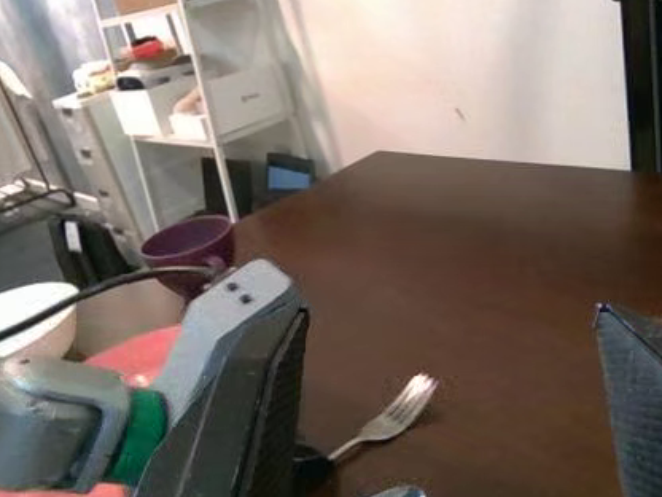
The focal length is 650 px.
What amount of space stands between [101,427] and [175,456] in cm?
23.8

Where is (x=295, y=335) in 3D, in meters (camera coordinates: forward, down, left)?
(0.095, 0.013, 0.005)

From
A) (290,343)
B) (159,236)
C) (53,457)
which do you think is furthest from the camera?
(159,236)

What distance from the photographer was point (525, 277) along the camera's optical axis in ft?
1.762

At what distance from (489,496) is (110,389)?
0.657ft

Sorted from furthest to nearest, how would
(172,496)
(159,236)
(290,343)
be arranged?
(159,236)
(290,343)
(172,496)

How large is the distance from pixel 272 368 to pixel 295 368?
11 mm

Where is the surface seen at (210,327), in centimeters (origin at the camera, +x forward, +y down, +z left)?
(29.2, 3.5, 5.3)

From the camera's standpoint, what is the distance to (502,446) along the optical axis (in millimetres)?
368

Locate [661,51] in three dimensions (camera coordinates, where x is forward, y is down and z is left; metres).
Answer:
(0.667, -0.215, -0.360)

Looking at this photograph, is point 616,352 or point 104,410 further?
point 104,410

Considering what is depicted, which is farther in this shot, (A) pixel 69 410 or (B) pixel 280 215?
(B) pixel 280 215

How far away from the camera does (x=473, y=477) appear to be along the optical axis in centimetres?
35.4

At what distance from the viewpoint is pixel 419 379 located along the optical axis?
44.2 cm

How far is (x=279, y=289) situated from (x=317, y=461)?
141 millimetres

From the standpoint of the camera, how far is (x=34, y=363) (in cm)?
29.2

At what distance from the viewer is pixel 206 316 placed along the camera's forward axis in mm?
297

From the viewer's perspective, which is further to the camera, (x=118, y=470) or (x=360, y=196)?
(x=360, y=196)

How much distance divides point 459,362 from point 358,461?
0.109m

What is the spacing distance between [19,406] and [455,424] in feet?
0.800

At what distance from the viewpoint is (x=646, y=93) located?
67.9 centimetres

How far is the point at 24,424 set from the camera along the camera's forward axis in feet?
0.893

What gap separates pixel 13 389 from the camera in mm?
277
